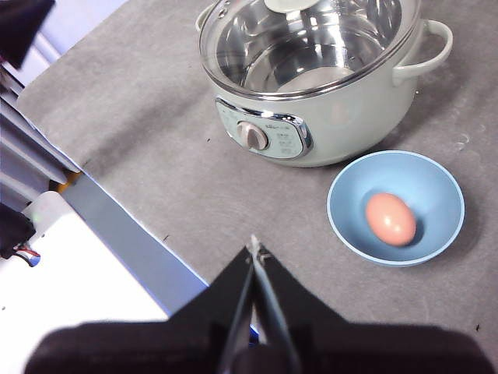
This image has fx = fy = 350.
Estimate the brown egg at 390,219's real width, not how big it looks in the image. 0.056 m
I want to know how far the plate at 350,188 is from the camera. 0.373 m
